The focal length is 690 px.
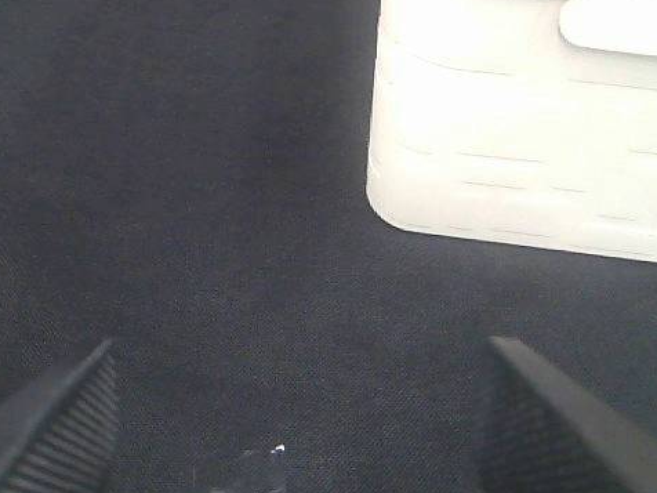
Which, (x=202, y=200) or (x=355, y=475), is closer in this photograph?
(x=355, y=475)

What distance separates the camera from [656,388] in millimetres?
394

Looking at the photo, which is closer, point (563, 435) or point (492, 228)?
point (563, 435)

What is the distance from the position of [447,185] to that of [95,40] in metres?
0.309

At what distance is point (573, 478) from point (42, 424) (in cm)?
6.7

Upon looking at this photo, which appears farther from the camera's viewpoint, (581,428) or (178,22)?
(178,22)

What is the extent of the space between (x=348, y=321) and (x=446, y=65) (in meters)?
0.157

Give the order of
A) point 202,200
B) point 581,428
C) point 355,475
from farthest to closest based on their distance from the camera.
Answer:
point 202,200 > point 355,475 > point 581,428

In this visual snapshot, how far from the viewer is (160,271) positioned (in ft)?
1.341

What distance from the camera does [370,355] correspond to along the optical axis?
389 millimetres

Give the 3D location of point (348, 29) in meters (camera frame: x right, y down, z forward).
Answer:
(0.016, -0.178, 0.561)

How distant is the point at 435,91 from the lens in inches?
13.08

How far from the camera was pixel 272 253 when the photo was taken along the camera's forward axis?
0.423 m

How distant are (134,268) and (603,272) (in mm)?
285

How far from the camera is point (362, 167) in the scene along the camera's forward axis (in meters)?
0.472

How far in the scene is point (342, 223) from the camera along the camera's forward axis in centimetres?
44.3

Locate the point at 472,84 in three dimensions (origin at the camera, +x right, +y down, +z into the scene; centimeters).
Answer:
(6.8, -7.6, 32.6)

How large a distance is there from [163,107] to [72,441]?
0.421 m

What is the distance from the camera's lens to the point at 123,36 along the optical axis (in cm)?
53.2

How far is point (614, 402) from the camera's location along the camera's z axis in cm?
38.5

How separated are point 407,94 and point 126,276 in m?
0.195

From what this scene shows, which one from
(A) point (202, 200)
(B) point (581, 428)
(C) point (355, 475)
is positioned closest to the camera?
(B) point (581, 428)

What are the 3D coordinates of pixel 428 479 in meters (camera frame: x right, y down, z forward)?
(0.049, 0.115, 0.353)
